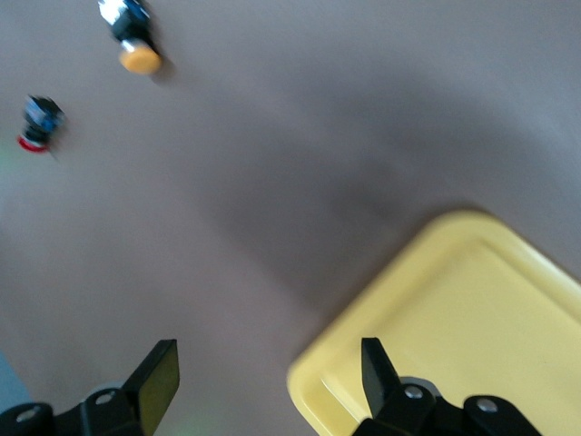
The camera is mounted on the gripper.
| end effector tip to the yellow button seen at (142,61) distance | 349 millimetres. |
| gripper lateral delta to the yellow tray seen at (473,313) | 157 millimetres to the right. |
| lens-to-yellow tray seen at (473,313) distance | 280 millimetres. |
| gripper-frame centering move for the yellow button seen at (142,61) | 150 millimetres to the left, 205 millimetres up. |
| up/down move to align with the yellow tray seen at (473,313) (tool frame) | 29 millimetres down. |
